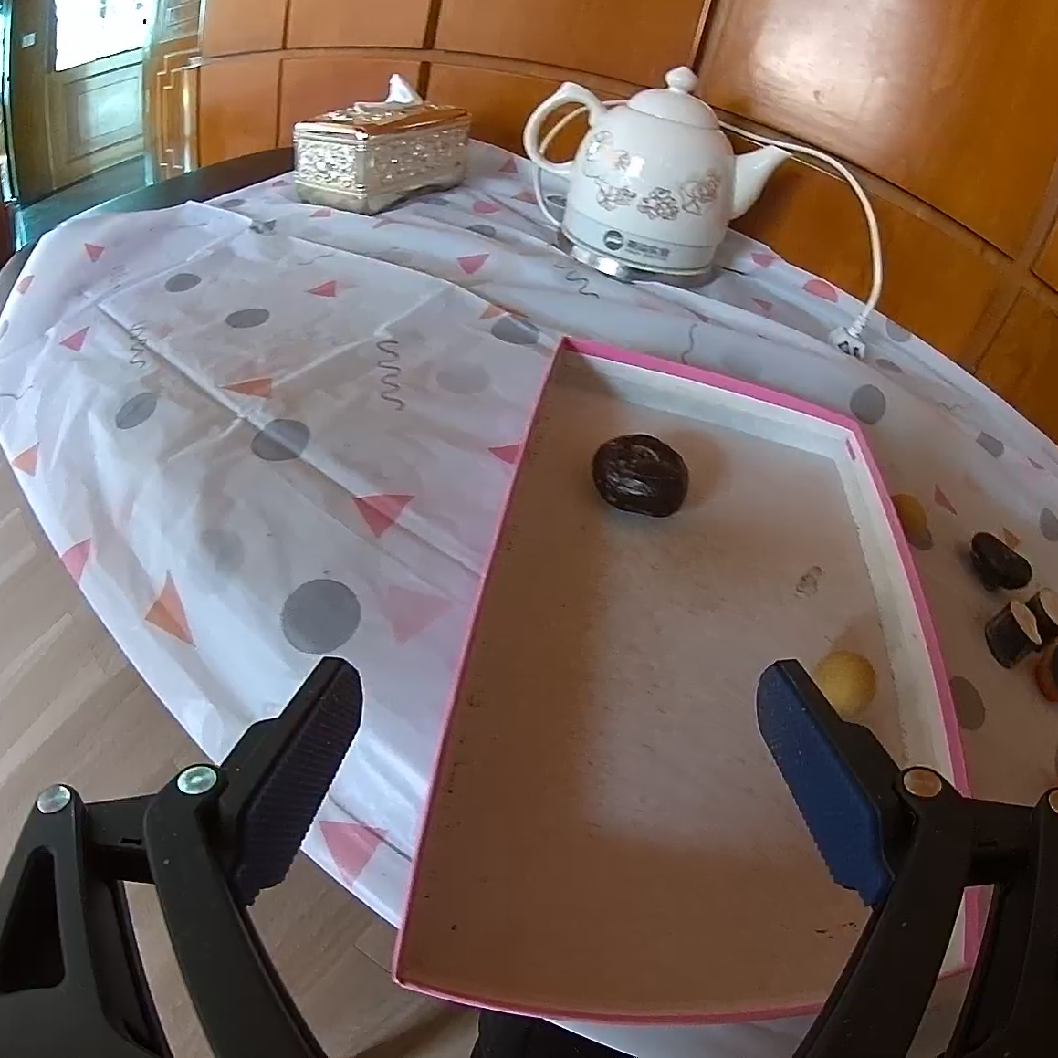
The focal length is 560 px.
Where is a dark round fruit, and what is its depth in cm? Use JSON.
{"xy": [641, 475], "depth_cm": 24.2}
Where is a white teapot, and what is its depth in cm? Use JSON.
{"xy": [655, 178], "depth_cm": 39.3}
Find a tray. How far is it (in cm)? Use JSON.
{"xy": [615, 858], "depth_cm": 15.1}
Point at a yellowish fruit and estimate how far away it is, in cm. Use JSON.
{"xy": [843, 676], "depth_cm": 18.9}
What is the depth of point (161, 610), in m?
0.20
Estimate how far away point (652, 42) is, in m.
0.45
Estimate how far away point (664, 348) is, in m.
0.38
